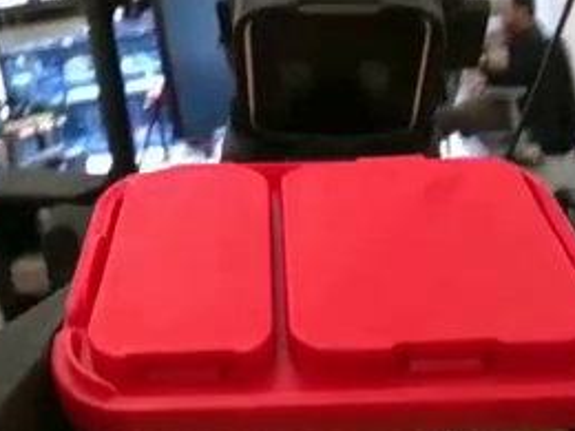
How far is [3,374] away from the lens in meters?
0.074

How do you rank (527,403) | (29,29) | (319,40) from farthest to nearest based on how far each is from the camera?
1. (29,29)
2. (319,40)
3. (527,403)

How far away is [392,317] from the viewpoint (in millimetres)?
79

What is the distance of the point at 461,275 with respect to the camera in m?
0.084

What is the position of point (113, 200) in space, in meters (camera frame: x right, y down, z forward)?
(-0.024, -0.002, 0.099)

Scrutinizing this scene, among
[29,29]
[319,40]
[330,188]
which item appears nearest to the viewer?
[330,188]

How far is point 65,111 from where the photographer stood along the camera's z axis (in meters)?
5.377

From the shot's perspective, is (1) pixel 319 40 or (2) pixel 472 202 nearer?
(2) pixel 472 202

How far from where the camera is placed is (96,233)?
94mm

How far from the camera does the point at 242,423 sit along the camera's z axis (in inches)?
3.00

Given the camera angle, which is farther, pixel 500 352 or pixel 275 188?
pixel 275 188

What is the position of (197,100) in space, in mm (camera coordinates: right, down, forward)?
(-130, -166, 1021)

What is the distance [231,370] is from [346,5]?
0.416ft

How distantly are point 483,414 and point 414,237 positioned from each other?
0.023 m

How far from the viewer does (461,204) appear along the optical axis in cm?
9.5

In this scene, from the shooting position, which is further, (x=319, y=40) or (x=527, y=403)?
(x=319, y=40)

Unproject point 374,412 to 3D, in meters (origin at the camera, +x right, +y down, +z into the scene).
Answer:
(0.009, 0.020, 0.076)

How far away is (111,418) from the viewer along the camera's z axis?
2.97 inches

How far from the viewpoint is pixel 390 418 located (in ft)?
0.252

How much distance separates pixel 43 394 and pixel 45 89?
566.2cm

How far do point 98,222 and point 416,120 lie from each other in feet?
0.388

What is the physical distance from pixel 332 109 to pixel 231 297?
0.391 ft

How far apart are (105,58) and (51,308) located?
112.2 cm
